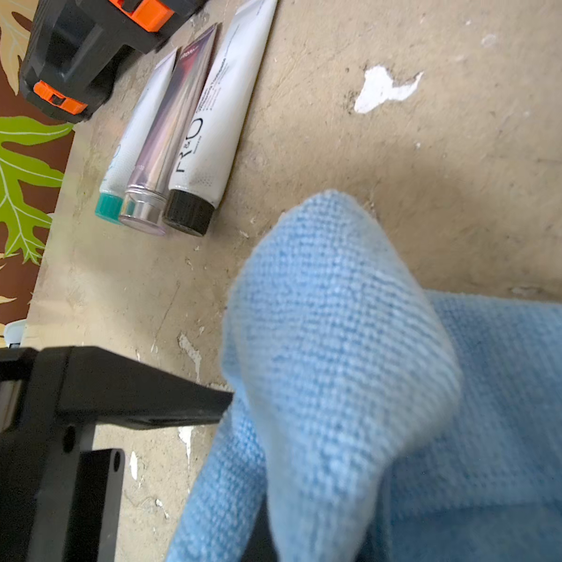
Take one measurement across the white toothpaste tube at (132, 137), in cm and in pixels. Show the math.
Actual size ≈ 15.8 cm
Edge pixels: (104, 219), (159, 62)
Size in pixels = √((159 − 104)² + (219 − 62)²) = 166 px
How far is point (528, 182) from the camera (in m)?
0.101
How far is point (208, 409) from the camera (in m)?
0.115
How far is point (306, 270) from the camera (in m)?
0.071
